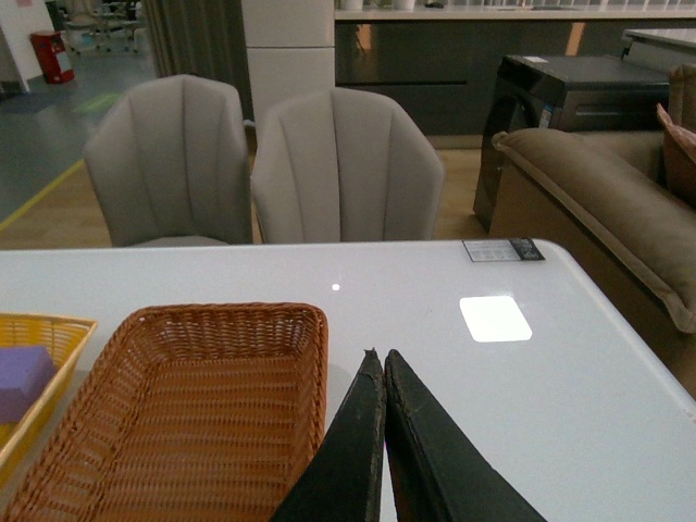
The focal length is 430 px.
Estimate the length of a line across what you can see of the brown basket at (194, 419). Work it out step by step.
Real size ≈ 24.8 cm
Opposite edges: (66, 412), (324, 412)
Size in the image = 324 − 66 = 258 px
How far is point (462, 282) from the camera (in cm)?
72.6
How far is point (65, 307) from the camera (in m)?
0.639
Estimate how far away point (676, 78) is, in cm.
132.9
